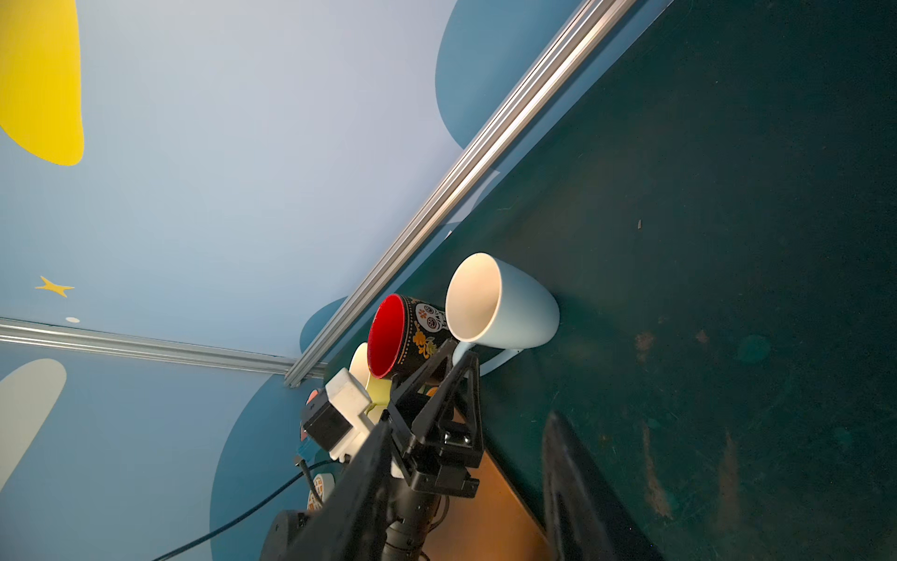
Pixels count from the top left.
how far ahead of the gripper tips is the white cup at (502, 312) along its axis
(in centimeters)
17.5

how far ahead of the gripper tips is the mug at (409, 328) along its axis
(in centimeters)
24.4

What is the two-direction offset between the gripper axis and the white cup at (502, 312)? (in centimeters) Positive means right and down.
(5.0, 8.6)

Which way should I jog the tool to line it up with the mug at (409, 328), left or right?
left

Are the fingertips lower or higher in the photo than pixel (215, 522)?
higher

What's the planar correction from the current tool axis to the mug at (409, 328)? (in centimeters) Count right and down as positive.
(-4.7, 15.8)

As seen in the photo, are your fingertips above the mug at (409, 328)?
no

